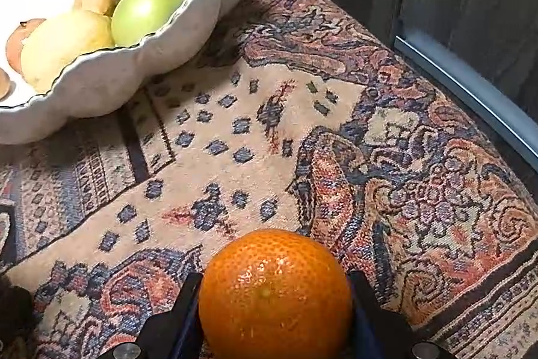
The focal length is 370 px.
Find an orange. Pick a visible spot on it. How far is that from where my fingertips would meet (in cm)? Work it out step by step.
Where the fingertips would meet: pixel (277, 285), depth ≈ 12.9 cm
Orange: pixel (274, 294), depth ≈ 9.0 cm
Forward = object depth - fingertip depth = 9.0 - 12.9 = -3.9 cm
Right of the fingertips ≈ -0.1 cm
Down from the fingertips ≈ -0.9 cm
Straight-line distance = √(forward² + right² + down²) = √((-3.9)² + (-0.1)² + (-0.9)²) = 4.0 cm
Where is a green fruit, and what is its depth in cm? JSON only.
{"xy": [143, 9], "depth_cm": 17.7}
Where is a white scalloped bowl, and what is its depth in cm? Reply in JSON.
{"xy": [100, 82], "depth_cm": 14.9}
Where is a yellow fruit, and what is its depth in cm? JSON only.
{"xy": [66, 36], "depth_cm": 17.3}
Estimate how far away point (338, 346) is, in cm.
9.2
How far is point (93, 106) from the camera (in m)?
0.163
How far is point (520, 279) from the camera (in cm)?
13.6
